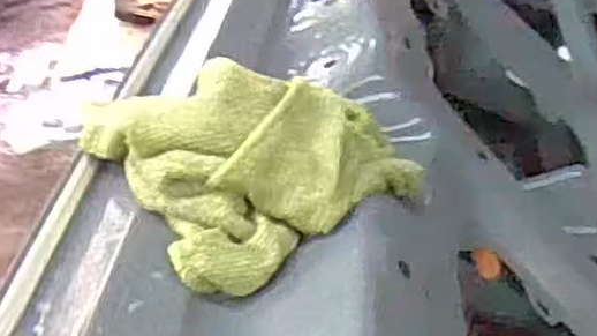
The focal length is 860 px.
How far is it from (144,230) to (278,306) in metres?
0.065

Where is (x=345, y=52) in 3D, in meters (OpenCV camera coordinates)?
(0.028, -0.068, 0.507)

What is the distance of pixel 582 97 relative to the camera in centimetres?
82.8

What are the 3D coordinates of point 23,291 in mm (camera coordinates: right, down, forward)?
(-101, 45, 315)

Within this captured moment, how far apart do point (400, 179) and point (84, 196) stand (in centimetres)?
14.3

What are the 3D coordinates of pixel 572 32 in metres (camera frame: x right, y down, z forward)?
(0.288, -0.142, 0.907)

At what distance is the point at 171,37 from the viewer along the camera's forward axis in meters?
0.520

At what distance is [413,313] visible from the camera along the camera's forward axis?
32.8 cm

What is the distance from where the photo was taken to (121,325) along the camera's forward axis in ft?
0.981

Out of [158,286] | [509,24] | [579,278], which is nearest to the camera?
[158,286]

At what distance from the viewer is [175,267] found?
322mm

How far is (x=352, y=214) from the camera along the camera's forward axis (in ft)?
1.156

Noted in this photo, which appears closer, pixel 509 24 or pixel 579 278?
pixel 579 278

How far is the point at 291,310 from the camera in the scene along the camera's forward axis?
32.0 centimetres

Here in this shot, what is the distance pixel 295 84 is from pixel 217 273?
9.4 centimetres

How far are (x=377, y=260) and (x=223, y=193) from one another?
2.58 inches

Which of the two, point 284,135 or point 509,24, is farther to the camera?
point 509,24

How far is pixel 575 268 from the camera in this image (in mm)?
536

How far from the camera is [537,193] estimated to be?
575mm

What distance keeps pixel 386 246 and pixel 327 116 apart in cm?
6.5

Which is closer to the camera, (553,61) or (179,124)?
(179,124)

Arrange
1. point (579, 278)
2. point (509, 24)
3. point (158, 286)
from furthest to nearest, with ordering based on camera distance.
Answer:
point (509, 24) → point (579, 278) → point (158, 286)

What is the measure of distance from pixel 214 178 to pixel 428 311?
0.323 ft
